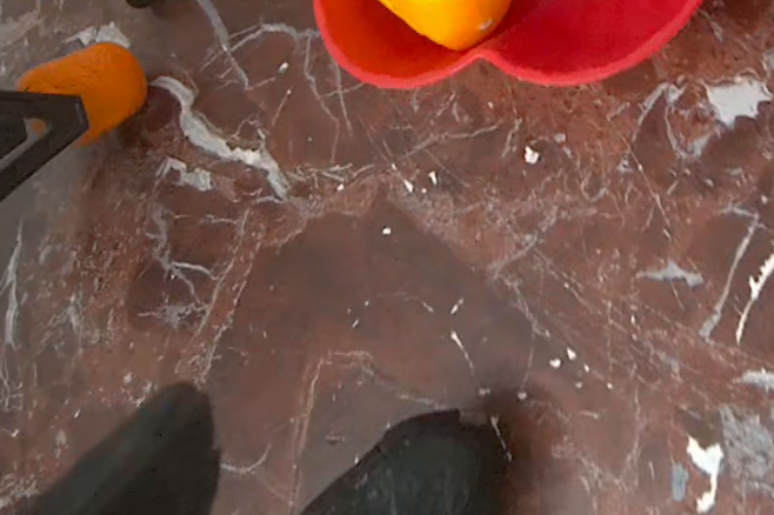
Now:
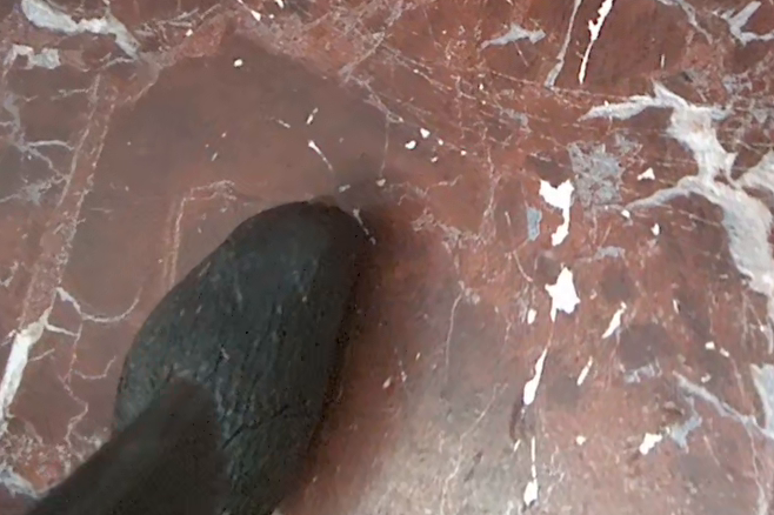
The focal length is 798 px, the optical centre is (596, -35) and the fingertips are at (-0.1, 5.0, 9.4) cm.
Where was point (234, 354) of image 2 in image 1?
out of view
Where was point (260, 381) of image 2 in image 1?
out of view
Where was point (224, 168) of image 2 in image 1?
[363, 339]
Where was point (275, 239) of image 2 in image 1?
[431, 460]
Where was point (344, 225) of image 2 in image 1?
[489, 445]
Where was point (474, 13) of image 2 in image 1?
[631, 239]
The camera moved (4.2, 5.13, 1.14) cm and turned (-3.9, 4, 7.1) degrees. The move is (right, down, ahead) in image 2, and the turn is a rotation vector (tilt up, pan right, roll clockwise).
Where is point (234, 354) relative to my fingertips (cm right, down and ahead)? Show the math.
Match in image 1: out of view, so can't triangulate
Depth by eye ~ 20.7 cm
Right of the camera ~ -9.4 cm
Down from the camera ~ 9.5 cm
From the fingertips = (right, down, depth) - fingertips = (-9.4, 9.5, 20.7) - (-0.1, 5.0, 9.4) = (-9.3, 4.5, 11.3) cm
Between the fingers? no
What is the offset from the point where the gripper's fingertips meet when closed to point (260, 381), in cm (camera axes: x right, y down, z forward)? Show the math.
Match in image 1: out of view, so can't triangulate
Depth by eye ~ 20.8 cm
Right of the camera ~ -8.7 cm
Down from the camera ~ 10.2 cm
From the fingertips = (right, down, depth) - fingertips = (-8.7, 10.2, 20.8) - (-0.1, 5.0, 9.4) = (-8.6, 5.2, 11.4) cm
Between the fingers? no
